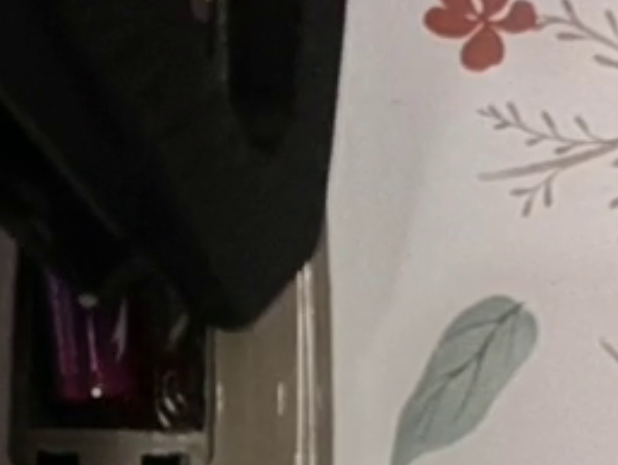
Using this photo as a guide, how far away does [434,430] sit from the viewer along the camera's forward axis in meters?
0.107

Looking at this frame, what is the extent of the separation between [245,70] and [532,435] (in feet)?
0.217

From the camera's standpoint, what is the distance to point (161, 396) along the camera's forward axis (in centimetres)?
8.9

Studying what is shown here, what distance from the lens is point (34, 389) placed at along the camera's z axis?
89 millimetres

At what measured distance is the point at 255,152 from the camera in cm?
6.5

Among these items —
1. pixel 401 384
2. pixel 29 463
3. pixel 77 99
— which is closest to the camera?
pixel 77 99

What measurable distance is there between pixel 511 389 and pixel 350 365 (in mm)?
22

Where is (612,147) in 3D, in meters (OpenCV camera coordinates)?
(0.046, -0.013, 0.119)

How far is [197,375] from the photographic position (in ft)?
0.295

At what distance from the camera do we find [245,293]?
2.75 inches

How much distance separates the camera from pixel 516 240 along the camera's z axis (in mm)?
115

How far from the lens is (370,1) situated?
12.8 centimetres

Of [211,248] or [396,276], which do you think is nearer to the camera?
[211,248]

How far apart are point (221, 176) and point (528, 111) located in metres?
0.074

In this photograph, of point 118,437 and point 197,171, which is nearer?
point 197,171

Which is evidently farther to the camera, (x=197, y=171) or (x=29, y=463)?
(x=29, y=463)

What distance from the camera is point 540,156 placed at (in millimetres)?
119

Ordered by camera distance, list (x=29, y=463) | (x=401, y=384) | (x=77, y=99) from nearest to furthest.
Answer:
(x=77, y=99)
(x=29, y=463)
(x=401, y=384)

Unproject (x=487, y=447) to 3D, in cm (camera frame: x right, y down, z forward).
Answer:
(2.5, 2.8, 10.6)

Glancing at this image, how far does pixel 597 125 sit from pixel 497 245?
0.084 ft

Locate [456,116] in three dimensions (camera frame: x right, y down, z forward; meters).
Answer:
(0.022, -0.017, 0.122)

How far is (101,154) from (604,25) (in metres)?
0.100

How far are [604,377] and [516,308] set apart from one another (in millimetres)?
16
